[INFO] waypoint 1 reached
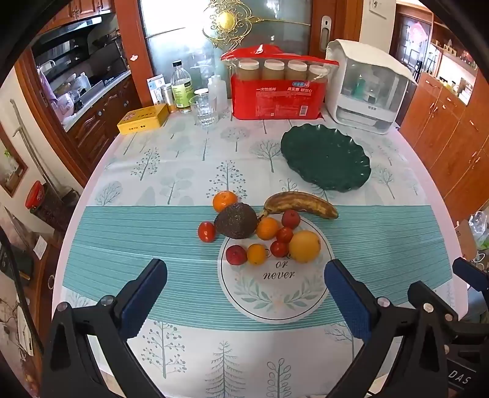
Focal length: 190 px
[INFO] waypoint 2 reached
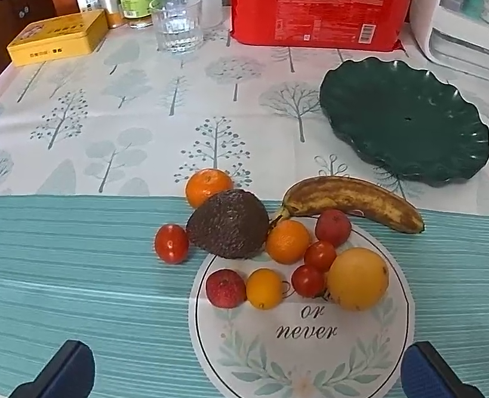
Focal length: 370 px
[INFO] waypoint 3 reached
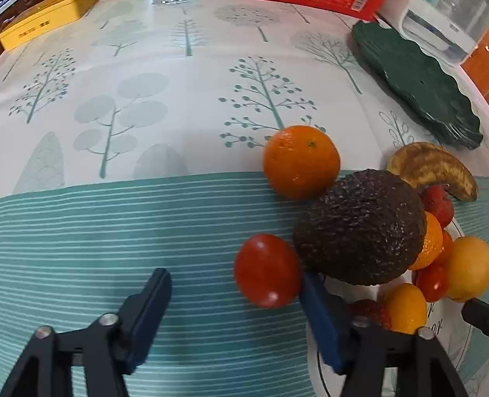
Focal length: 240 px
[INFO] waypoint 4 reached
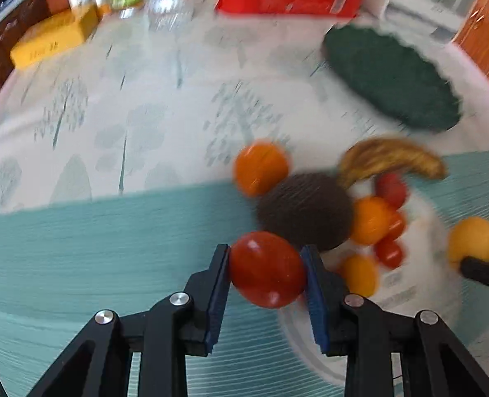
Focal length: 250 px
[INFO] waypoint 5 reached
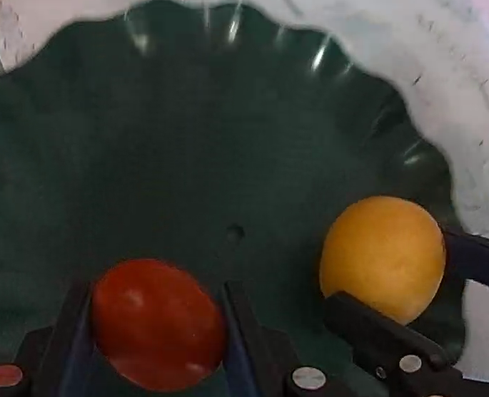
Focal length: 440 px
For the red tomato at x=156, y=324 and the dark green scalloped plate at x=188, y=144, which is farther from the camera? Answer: The dark green scalloped plate is deeper.
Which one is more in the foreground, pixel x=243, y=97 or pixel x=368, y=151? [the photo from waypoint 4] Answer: Pixel x=368, y=151.
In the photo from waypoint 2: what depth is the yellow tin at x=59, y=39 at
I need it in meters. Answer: Looks like 0.557 m.
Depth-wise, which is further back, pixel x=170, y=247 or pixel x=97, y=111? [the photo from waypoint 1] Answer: Pixel x=97, y=111, it's more distant.
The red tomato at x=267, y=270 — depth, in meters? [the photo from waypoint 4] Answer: Looks like 0.100 m.
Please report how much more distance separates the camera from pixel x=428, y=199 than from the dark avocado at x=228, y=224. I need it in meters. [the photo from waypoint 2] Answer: That's about 0.081 m.
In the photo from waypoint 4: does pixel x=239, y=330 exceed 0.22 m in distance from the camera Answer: No
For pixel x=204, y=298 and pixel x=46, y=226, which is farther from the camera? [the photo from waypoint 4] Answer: Pixel x=46, y=226 is farther.
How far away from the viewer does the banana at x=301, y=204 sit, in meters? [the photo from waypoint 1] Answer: 0.336 m from the camera.
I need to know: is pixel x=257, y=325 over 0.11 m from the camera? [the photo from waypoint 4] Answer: Yes
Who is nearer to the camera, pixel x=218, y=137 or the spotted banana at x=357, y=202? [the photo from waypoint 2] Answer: Should be the spotted banana at x=357, y=202.
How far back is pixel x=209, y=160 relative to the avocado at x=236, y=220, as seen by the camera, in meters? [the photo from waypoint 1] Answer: By about 0.152 m.
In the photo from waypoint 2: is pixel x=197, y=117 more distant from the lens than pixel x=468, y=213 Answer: Yes
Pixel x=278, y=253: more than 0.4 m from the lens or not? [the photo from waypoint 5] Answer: No
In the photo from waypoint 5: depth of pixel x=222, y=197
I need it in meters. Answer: It's 0.195 m away.
